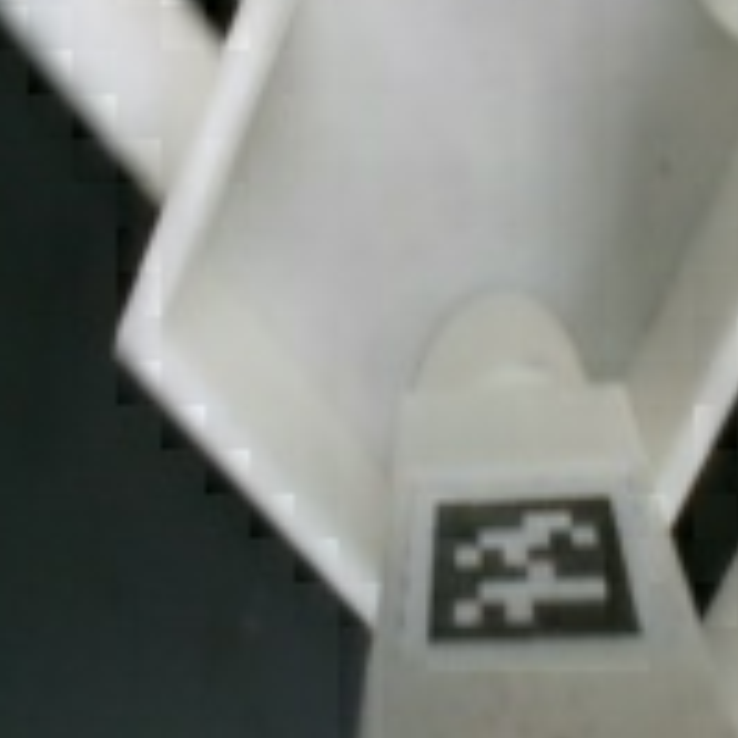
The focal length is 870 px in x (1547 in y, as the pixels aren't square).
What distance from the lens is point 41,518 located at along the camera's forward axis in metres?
0.156

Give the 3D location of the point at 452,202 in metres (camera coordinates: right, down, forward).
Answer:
(0.014, -0.015, 0.143)

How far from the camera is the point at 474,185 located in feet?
0.467

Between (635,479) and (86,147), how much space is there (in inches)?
3.71

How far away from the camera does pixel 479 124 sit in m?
0.141

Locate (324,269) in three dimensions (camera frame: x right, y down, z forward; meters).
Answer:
(-0.007, -0.009, 0.146)

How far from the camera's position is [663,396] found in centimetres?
13.1

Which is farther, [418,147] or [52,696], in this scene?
[52,696]

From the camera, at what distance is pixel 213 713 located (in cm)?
16.1

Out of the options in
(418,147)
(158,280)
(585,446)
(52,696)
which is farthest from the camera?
(52,696)

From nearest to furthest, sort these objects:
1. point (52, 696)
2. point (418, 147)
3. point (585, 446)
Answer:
point (585, 446)
point (418, 147)
point (52, 696)

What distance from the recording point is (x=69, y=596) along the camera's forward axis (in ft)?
0.521

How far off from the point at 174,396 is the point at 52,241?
37 mm

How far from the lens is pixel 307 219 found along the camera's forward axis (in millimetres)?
145

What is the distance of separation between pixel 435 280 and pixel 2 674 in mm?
85

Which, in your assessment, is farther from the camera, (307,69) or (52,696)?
(52,696)

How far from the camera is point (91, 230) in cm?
14.7

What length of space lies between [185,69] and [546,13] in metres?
0.055

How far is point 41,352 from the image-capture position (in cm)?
15.1

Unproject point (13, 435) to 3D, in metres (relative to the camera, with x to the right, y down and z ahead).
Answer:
(-0.058, 0.006, 0.154)

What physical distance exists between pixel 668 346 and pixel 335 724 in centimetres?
7.1
